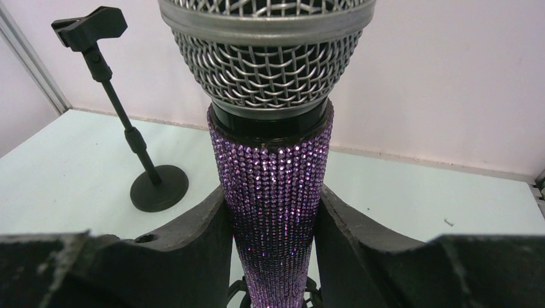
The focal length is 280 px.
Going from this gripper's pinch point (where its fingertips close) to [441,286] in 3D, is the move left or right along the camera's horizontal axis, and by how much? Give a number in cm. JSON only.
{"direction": "right", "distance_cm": 2.5}

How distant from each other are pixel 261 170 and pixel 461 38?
47.8 centimetres

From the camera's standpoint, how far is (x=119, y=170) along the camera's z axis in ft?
1.928

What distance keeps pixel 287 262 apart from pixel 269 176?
2.20 inches

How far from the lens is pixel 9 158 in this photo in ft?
2.079

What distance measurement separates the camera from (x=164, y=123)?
0.712 m

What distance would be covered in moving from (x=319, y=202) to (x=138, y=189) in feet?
1.654

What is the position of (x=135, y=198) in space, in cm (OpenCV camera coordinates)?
(-26.3, 8.2, 51.8)

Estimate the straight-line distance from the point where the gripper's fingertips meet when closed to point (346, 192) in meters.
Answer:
0.395

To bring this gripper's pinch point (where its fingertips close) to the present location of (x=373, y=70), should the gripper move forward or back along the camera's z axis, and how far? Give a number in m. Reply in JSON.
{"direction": "forward", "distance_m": 0.337}

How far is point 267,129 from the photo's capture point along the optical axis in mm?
76

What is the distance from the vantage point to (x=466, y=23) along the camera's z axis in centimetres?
40.2

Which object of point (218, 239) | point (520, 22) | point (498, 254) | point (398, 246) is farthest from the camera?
point (520, 22)

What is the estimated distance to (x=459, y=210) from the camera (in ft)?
1.566

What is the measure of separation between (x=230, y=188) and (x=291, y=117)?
3.7 centimetres

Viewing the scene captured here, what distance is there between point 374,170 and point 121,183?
0.513 metres

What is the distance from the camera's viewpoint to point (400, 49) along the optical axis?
1.482ft

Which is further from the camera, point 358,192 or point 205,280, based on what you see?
point 358,192

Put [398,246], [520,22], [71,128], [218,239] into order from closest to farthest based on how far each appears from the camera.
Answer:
1. [398,246]
2. [218,239]
3. [520,22]
4. [71,128]

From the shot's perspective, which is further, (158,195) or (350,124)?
(350,124)

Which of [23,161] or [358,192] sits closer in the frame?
[358,192]

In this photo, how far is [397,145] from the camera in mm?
577

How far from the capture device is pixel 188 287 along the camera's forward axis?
6.6 centimetres

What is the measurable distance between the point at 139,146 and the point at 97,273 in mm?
464

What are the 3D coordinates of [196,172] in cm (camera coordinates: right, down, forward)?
(-16.1, 3.5, 57.3)

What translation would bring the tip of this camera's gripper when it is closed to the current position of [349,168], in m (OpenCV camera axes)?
(0.153, 0.010, 0.413)

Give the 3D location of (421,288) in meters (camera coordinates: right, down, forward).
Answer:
(0.024, 0.022, 0.045)
